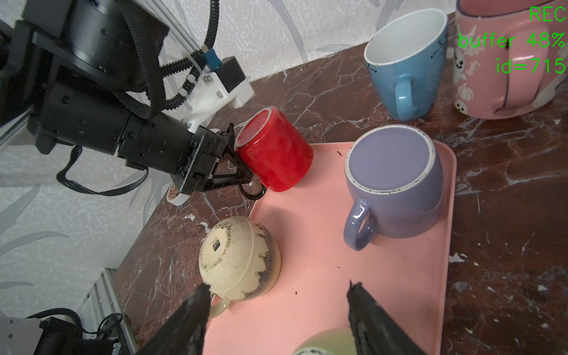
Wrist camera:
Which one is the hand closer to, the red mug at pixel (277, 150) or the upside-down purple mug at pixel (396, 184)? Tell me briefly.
The upside-down purple mug is closer.

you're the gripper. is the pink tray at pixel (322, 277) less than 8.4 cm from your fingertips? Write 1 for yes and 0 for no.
0

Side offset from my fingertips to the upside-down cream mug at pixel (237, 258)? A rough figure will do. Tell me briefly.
Around 4 cm to the left.

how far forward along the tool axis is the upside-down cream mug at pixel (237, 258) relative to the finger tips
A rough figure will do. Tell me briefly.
Roughly 11 cm.

